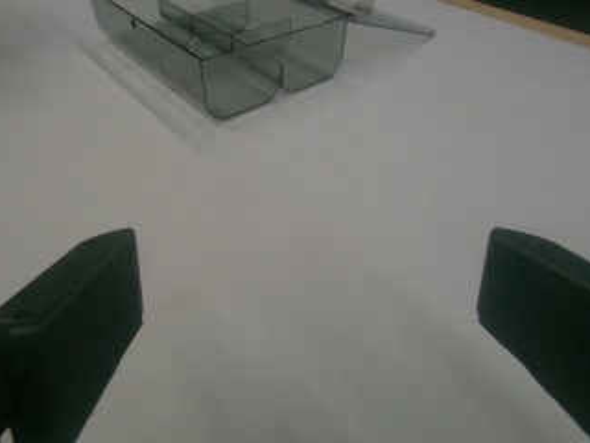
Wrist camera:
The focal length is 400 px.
the spot at pixel [183, 120] depth estimate (centimetres): 26.6
depth to the spot at pixel [146, 275] (centimetres): 17.6
depth of the spot at pixel [519, 172] (centimetres): 24.6
